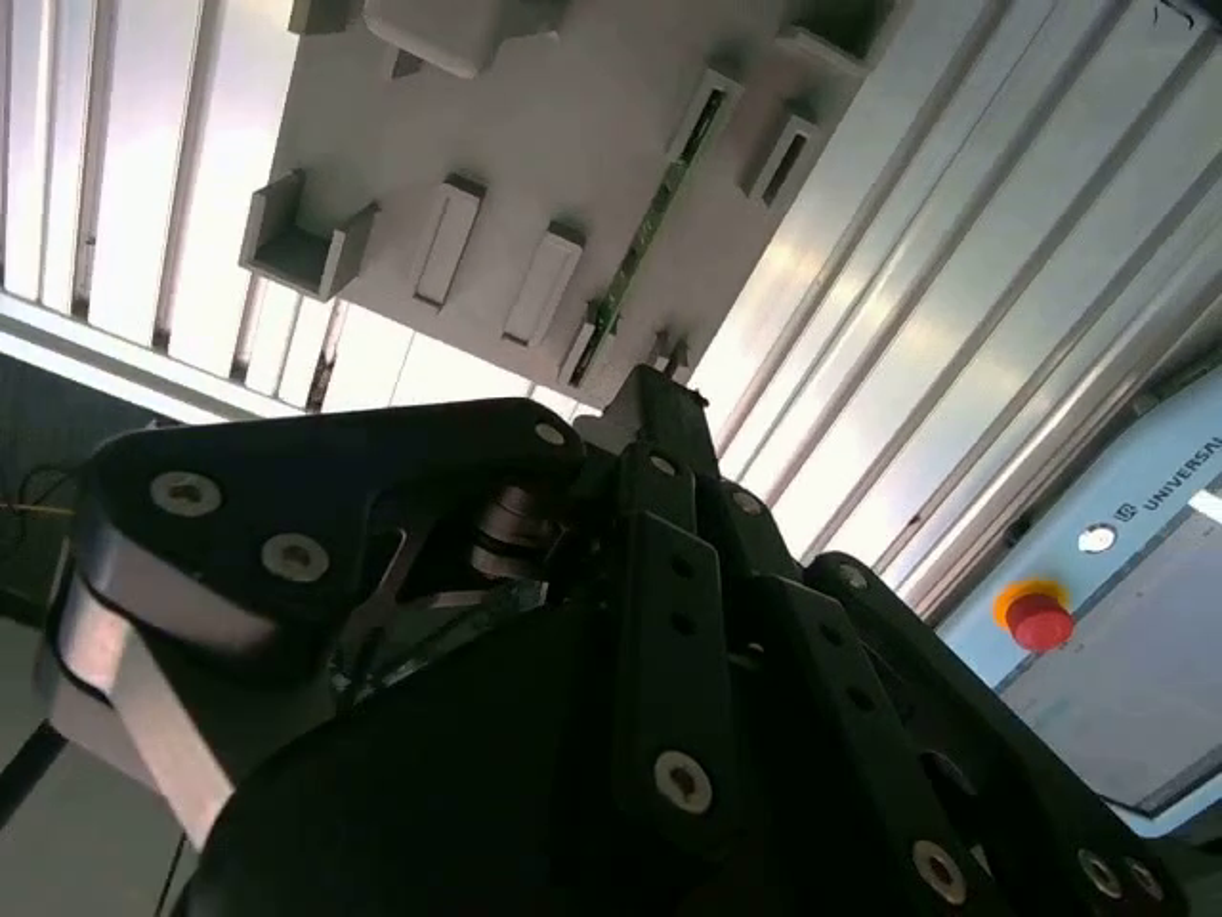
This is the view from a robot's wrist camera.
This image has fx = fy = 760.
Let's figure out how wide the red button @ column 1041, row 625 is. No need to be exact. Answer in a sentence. That'd be about 3 centimetres.
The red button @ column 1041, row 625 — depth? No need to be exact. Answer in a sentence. Its depth is about 37 centimetres.
